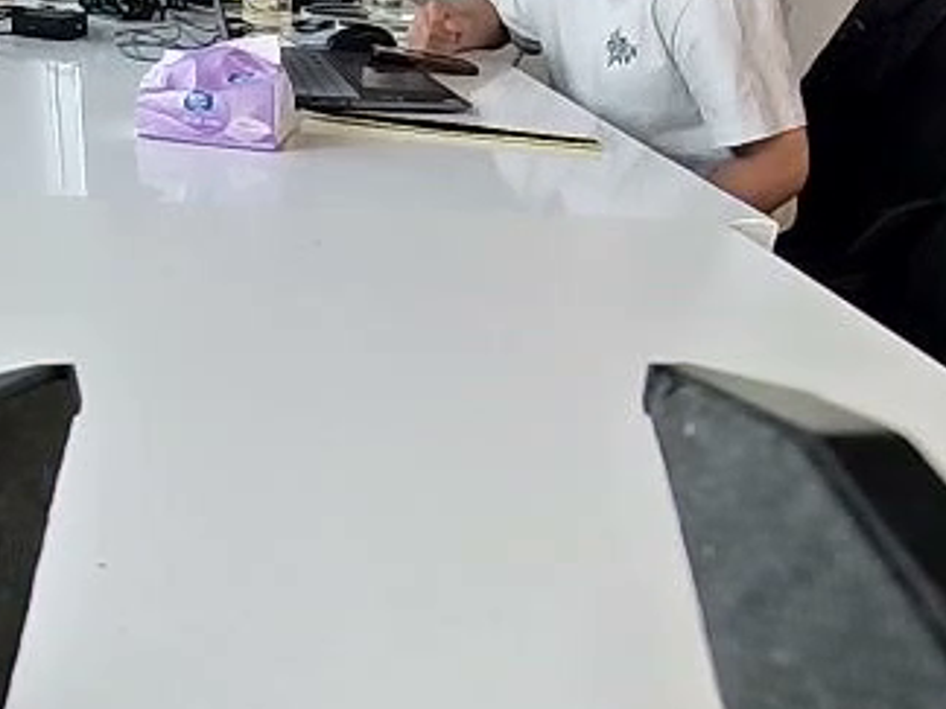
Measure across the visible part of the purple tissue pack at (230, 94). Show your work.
Real span ≈ 10.7 cm
Opposite edges: (142, 85), (292, 101)
Apparent span = sqrt((292 - 142)^2 + (101 - 85)^2) = 151 px
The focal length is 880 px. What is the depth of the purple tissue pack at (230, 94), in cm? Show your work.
Distance = focal length * real span / apparent span = 880 * 10.7 / 151 = 62.4 cm
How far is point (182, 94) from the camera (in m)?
0.629
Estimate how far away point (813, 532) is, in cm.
6.8
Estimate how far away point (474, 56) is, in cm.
106.4
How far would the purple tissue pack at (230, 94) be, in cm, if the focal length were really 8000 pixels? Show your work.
Distance = focal length * real span / apparent span = 8000 * 10.7 / 151 = 566.9 cm
